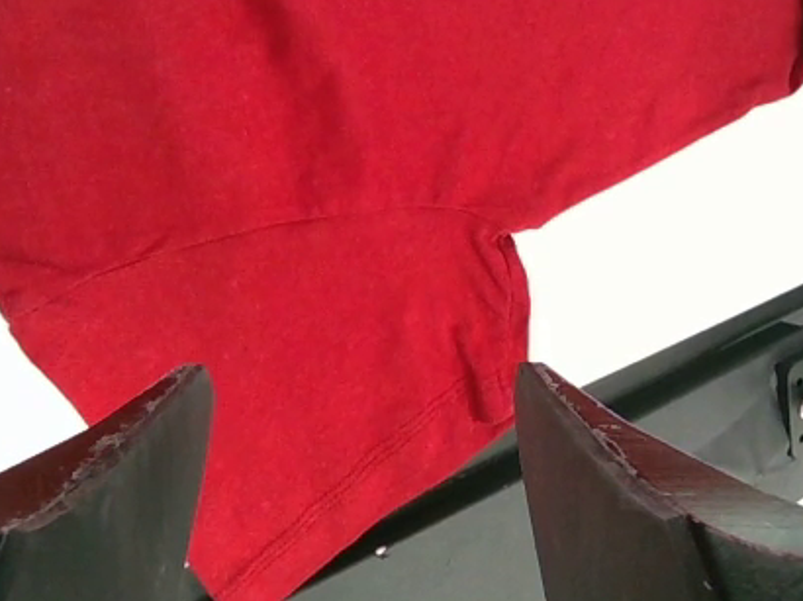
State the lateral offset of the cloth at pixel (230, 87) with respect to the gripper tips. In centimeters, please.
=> left: 5.0
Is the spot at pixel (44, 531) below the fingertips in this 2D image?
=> yes
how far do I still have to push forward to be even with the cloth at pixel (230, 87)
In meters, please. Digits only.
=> 0.171
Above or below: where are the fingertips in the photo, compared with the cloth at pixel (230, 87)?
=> below
